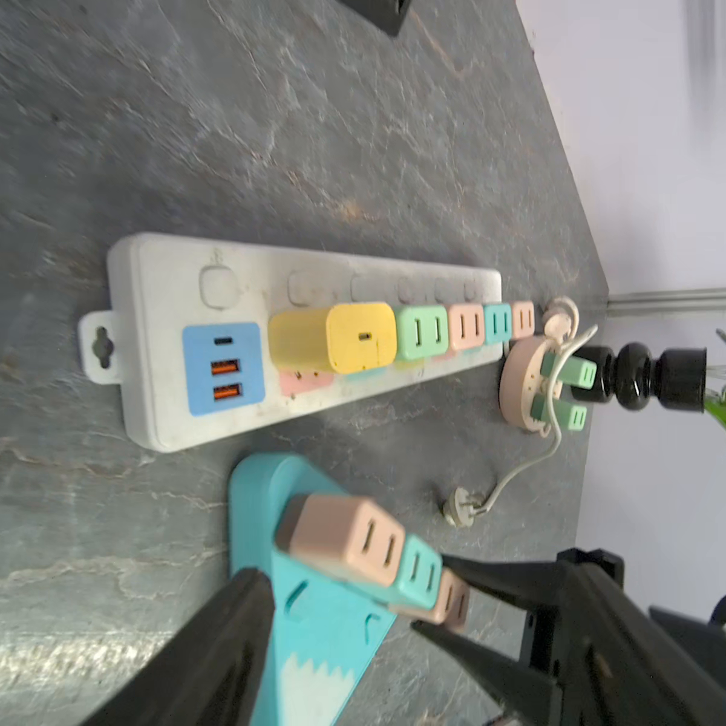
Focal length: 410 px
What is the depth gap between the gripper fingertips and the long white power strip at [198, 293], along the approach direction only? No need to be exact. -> 0.09 meters forward.
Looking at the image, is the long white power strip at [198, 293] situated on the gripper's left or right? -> Left, I think.
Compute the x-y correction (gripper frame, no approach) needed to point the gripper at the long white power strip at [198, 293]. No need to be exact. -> The gripper should go 0.08 meters left and 0.04 meters up.
